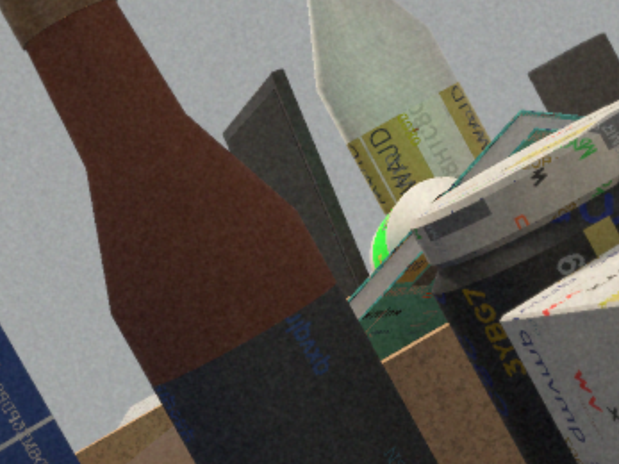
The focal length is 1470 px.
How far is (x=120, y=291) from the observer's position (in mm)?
398

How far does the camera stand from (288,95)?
2.816 feet

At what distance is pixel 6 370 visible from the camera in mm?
357

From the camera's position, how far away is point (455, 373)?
516 millimetres

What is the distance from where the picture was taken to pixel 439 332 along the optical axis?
516 millimetres

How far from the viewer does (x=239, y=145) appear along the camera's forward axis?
1.10 m

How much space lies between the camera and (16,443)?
35.5 centimetres
